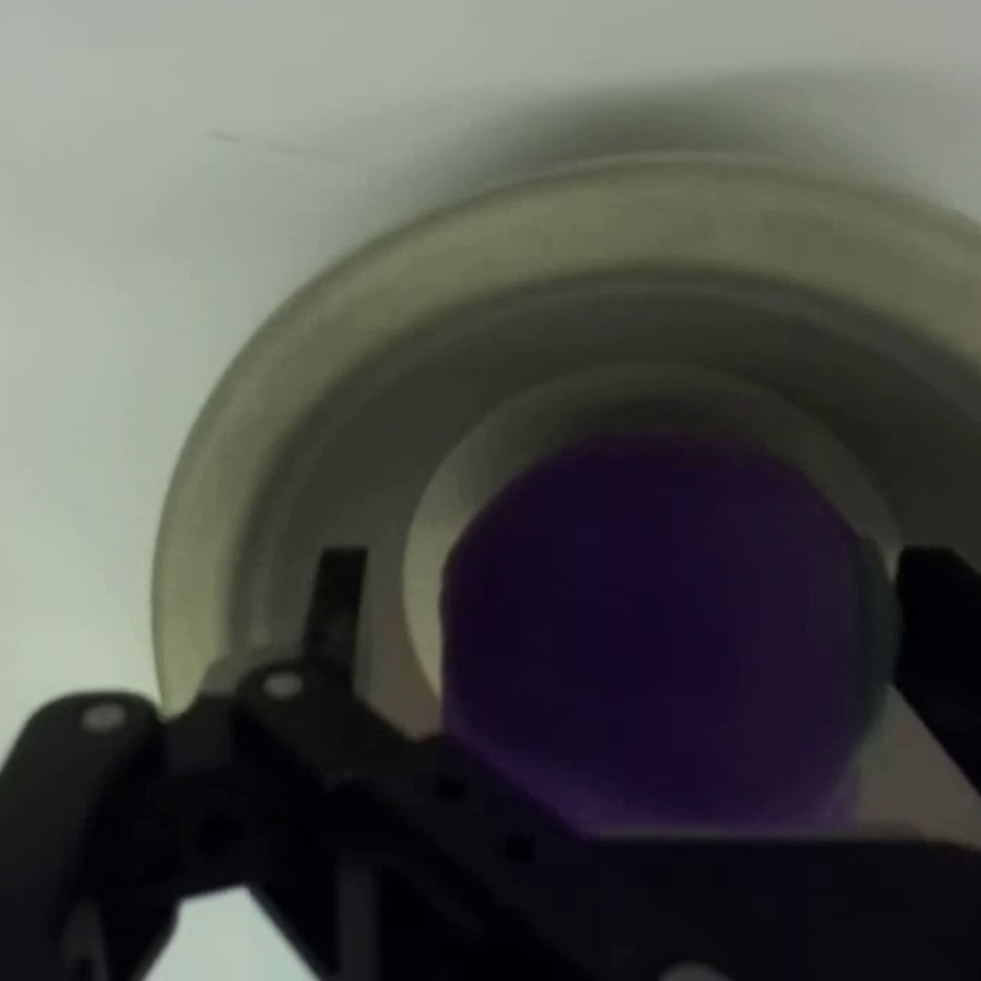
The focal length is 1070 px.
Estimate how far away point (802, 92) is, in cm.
16.4
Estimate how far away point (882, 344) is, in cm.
14.9
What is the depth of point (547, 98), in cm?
17.1
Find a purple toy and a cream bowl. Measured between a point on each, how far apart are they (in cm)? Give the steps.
Purple toy: pixel (661, 630), depth ~ 14.7 cm
Cream bowl: pixel (705, 217), depth ~ 14.2 cm
Difference in the image plane ~ 5.6 cm
Depth difference = 14.7 - 14.2 = 0.5 cm
Straight-line distance = sqrt(difference in the image plane**2 + depth difference**2) = sqrt(5.6**2 + 0.5**2) = 5.6 cm
